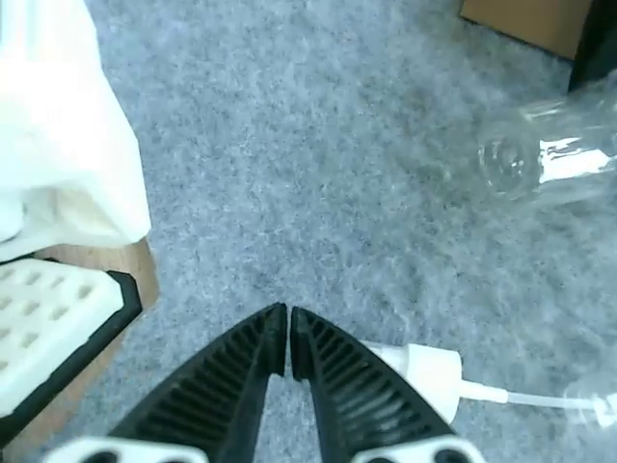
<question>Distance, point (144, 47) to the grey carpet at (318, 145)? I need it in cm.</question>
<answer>9.6 cm.</answer>
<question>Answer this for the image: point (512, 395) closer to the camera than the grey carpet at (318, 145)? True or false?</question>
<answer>True.</answer>
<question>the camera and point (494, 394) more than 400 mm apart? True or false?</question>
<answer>False.</answer>
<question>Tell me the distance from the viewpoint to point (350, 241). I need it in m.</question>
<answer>0.172 m.</answer>
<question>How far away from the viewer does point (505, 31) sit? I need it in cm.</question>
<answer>22.0 cm.</answer>
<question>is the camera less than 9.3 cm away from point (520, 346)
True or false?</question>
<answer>False.</answer>
